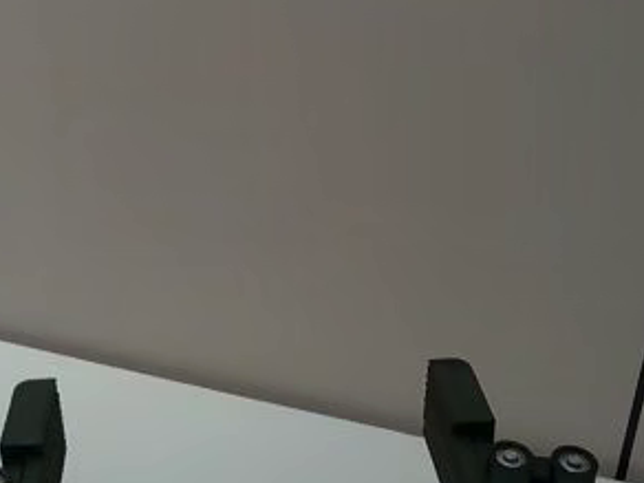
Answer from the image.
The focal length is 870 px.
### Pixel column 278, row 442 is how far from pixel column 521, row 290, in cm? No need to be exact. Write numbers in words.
fifteen centimetres

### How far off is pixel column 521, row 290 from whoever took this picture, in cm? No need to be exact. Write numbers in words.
forty-two centimetres

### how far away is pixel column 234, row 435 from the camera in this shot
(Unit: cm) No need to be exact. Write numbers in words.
forty-six centimetres

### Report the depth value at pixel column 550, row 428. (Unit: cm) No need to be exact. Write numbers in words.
forty-six centimetres

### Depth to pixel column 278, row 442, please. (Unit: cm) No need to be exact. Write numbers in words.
forty-six centimetres

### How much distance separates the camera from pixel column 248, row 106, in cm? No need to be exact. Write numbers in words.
forty-one centimetres

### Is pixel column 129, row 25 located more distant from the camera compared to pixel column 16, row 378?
no

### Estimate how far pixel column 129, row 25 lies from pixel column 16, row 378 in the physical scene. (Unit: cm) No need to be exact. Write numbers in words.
twenty-one centimetres

